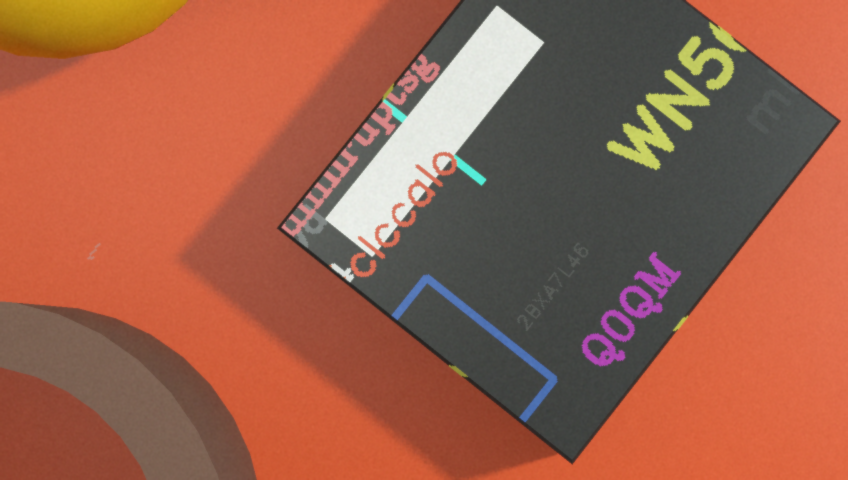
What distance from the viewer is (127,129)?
0.311 meters

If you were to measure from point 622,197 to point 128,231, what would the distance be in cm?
11.1

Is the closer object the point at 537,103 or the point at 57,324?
the point at 57,324

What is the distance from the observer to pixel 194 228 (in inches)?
12.17

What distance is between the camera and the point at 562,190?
282 mm

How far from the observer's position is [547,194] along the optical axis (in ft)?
0.926

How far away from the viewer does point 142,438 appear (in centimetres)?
25.8

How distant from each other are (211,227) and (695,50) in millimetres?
113

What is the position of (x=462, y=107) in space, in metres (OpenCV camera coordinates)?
(0.008, -0.027, 0.284)

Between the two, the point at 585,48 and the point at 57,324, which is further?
the point at 585,48

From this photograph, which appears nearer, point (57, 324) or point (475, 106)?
point (57, 324)

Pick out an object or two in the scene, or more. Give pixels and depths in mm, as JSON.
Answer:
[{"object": "box", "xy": [558, 194], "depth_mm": 282}]

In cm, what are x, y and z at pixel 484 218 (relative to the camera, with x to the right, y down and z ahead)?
(1.2, -0.4, 28.2)

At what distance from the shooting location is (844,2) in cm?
31.3

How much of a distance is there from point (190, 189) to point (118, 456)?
6.2 cm

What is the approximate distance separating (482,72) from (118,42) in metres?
0.075

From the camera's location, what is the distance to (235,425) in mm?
304

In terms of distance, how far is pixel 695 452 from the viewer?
1.002ft
